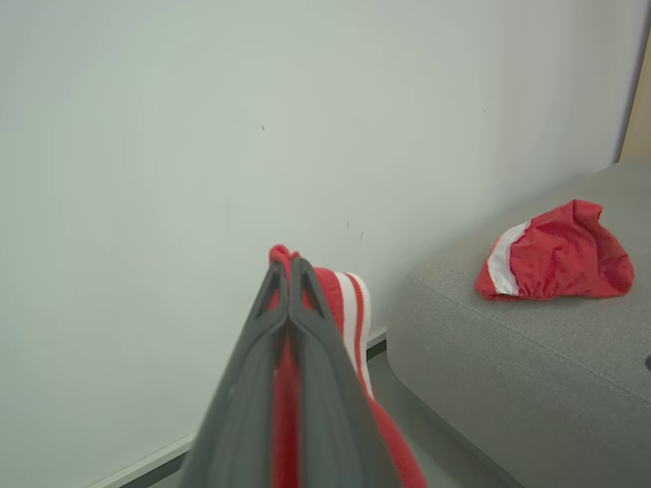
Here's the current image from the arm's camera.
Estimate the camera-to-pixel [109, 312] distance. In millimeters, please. 438 millimetres
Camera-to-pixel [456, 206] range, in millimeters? 849 millimetres
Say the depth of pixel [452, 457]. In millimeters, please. 602 millimetres
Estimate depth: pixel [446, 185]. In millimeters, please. 802 millimetres
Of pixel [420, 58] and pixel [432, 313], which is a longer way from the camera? Pixel [420, 58]
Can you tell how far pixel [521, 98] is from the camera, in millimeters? 864 millimetres
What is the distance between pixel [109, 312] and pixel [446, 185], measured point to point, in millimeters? 734 millimetres
